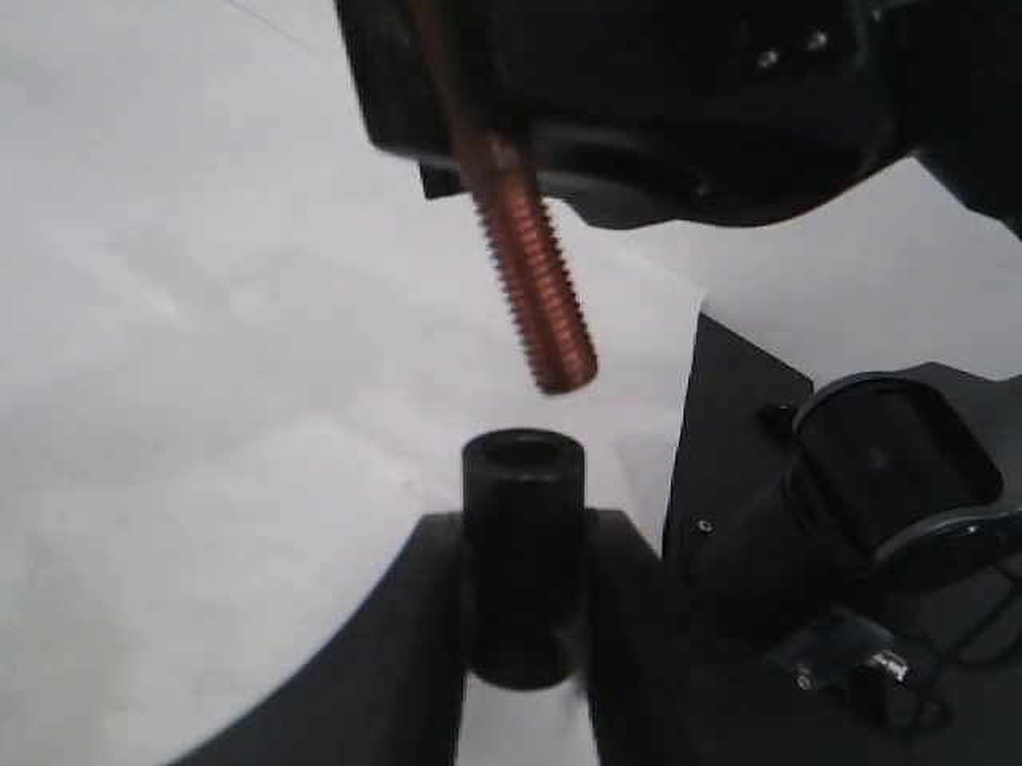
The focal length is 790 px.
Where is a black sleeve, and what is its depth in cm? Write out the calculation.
Position in the image: (524, 536)
Endpoints: (524, 430), (524, 690)
Size in the image = 690 - 430 = 260 px
Actual size: about 3.5 cm
Distance from the camera = focal length * actual size / size in the image = 790 * 3.5 / 260 = 10.6 cm
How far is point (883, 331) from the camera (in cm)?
68.8
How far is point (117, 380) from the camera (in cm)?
37.3
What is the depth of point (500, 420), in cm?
47.9
